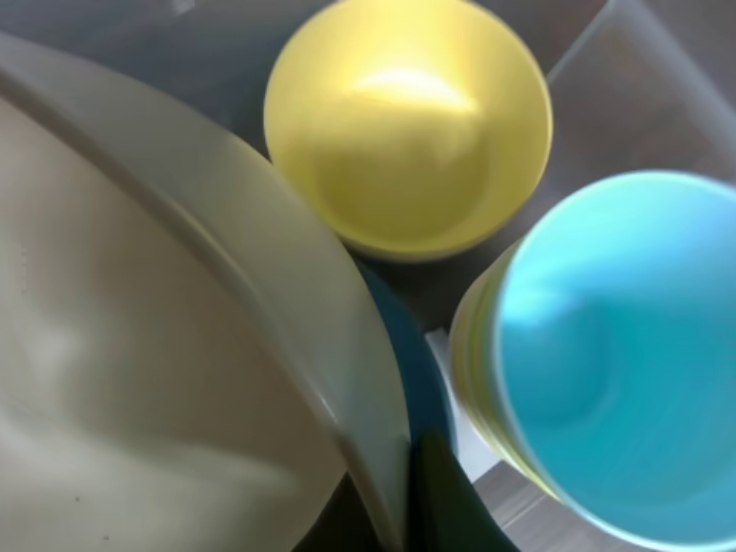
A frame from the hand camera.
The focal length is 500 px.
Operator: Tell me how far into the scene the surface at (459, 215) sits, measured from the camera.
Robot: Maybe 226 mm.
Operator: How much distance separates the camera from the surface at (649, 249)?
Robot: Somewhere near 132 mm.
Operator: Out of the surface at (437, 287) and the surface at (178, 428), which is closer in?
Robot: Should be the surface at (178, 428).
